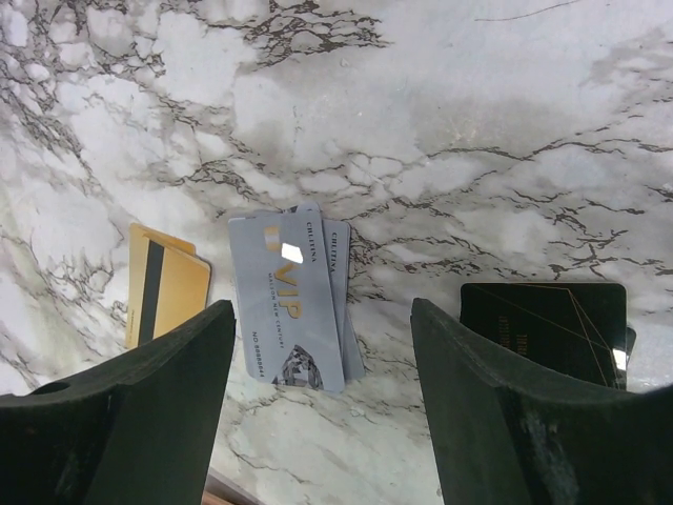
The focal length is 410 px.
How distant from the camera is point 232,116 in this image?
199 mm

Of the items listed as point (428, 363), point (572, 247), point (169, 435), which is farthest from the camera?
point (572, 247)

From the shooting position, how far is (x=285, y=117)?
0.609 ft

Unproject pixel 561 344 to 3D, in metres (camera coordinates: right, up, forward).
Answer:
(0.079, -0.032, 0.146)

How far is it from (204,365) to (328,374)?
92 mm

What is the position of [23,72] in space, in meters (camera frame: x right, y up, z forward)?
(-0.209, 0.121, 0.270)

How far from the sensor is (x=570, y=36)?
0.432 feet

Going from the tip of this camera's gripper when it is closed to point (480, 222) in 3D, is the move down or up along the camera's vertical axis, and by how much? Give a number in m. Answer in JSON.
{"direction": "up", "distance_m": 0.032}

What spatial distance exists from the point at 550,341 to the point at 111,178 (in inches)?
9.80

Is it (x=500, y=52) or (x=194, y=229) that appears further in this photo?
(x=194, y=229)

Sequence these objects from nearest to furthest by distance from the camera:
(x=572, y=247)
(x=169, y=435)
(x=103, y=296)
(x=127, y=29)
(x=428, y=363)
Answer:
(x=169, y=435)
(x=428, y=363)
(x=572, y=247)
(x=127, y=29)
(x=103, y=296)

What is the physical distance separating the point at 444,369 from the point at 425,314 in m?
0.024

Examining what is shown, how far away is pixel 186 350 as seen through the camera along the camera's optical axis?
10.0 cm

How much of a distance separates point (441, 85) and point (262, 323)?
0.136 meters

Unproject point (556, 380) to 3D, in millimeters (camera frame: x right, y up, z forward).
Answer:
(40, -23, 75)

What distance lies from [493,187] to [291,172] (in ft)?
0.290

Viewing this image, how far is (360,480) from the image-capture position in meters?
0.205

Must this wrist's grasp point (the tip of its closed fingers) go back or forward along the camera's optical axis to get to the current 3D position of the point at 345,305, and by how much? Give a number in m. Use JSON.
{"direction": "forward", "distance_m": 0.039}

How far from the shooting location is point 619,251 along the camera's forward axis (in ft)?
0.448

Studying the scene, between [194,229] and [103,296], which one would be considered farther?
[103,296]

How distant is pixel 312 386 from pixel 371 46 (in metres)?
0.153

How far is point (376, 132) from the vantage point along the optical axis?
167mm

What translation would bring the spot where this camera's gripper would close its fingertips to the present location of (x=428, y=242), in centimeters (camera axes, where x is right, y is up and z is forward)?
(4.2, 2.5, 1.7)

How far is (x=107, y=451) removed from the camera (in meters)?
0.066

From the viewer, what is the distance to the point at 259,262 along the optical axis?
0.203m

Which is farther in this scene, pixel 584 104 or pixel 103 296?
pixel 103 296

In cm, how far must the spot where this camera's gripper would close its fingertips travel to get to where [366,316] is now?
4.2
